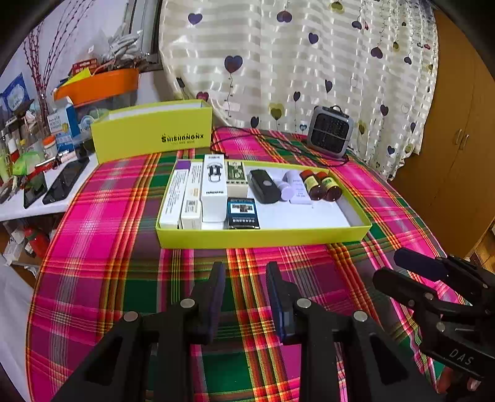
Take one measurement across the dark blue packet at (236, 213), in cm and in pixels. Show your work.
Physical size ≈ 3.7 cm
Edge pixels: (226, 213), (256, 213)
Apparent size = 256 - 226 = 30 px
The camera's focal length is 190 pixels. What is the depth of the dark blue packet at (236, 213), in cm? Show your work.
Depth = focal length × physical size / apparent size = 190 × 3.7 / 30 = 23.4 cm
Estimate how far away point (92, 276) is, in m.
0.157
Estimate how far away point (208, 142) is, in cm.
40.6
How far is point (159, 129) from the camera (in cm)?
34.0
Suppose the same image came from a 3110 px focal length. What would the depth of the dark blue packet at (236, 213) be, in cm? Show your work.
Depth = focal length × physical size / apparent size = 3110 × 3.7 / 30 = 383.6 cm
